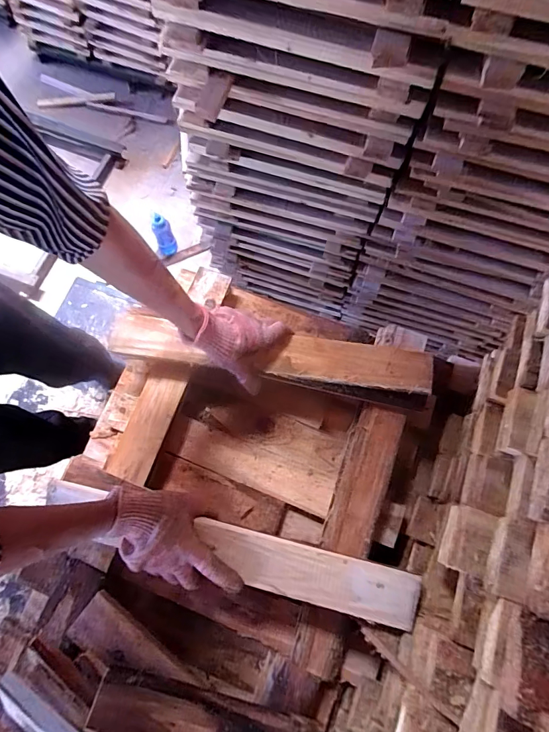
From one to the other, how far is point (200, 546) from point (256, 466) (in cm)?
16.8

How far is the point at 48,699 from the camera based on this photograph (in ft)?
1.399

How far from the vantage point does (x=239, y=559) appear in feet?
1.522

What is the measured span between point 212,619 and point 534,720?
1.353 feet

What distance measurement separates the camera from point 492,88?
60.9 centimetres

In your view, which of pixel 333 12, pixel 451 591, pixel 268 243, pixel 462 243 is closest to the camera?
pixel 451 591

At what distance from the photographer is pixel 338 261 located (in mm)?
1173

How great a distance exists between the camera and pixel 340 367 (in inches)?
22.50

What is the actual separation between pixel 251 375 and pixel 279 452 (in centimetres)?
13.4

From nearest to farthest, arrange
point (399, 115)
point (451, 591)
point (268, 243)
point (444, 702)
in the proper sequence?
point (444, 702) → point (451, 591) → point (399, 115) → point (268, 243)

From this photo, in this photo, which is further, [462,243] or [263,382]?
[462,243]

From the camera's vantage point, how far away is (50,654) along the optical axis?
0.451m

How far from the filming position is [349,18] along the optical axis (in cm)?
58.7

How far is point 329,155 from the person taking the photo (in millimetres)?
837

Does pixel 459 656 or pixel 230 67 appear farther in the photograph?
pixel 230 67

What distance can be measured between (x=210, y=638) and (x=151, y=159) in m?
2.470

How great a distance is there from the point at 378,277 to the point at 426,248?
194 millimetres

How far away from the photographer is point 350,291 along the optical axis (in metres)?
1.281

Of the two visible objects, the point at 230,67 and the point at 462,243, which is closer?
the point at 230,67

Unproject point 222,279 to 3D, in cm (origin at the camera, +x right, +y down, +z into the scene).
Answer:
(-9.0, -14.7, 65.5)

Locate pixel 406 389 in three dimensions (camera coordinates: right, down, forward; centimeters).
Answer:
(18.9, 3.4, 56.5)

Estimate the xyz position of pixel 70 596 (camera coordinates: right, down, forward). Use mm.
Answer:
(-286, 322, 508)

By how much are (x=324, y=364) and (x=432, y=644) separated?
1.139ft
